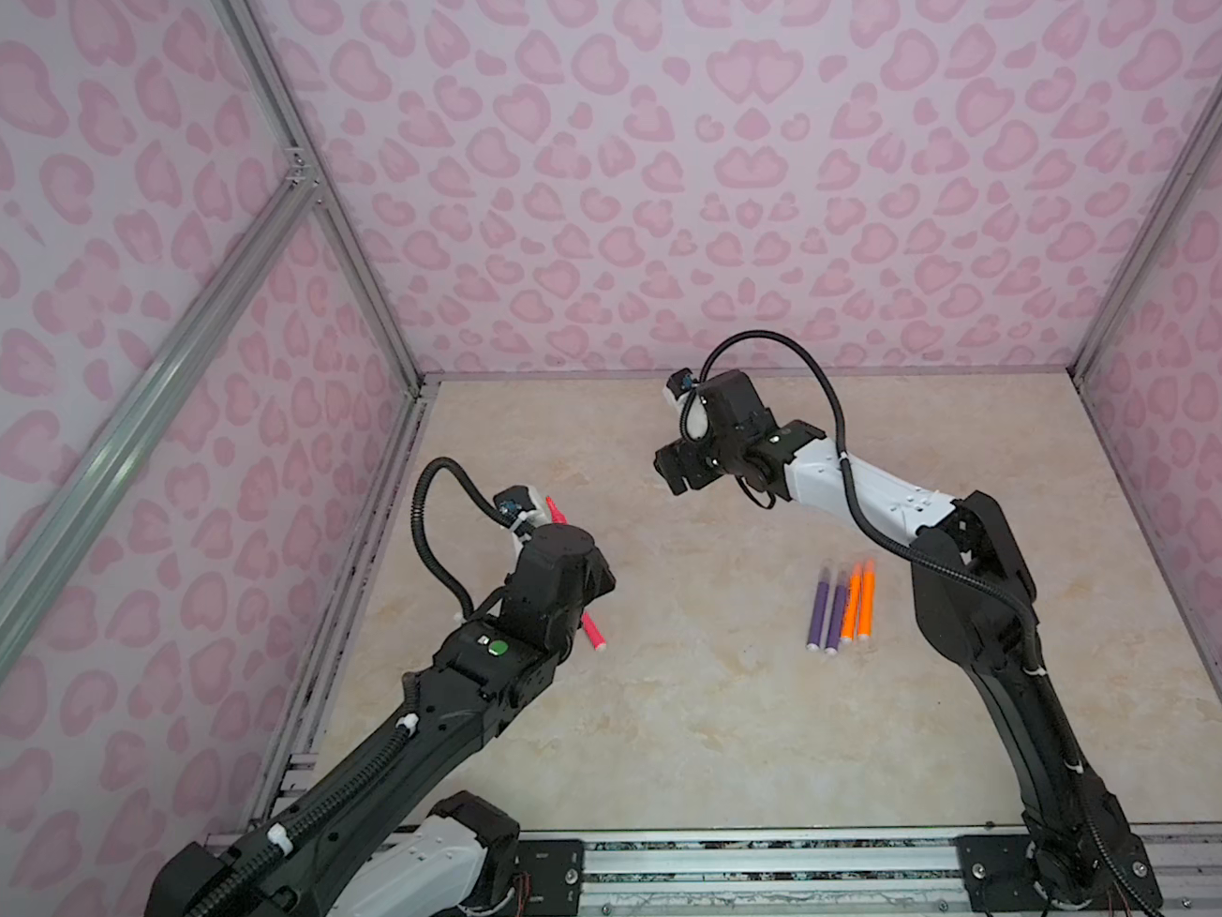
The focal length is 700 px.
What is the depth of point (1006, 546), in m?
0.613
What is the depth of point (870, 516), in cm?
66.2
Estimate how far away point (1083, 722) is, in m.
0.854
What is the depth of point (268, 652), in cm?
88.8
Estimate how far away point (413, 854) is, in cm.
58.6
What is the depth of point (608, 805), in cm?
80.1
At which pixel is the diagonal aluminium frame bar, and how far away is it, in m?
(285, 213), 0.871 m
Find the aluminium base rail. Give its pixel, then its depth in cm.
(614, 879), 76.0 cm
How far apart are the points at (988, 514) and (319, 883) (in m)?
0.549
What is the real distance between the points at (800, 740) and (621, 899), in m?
0.260
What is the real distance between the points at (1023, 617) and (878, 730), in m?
0.314
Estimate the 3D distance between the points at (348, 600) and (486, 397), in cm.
39.3
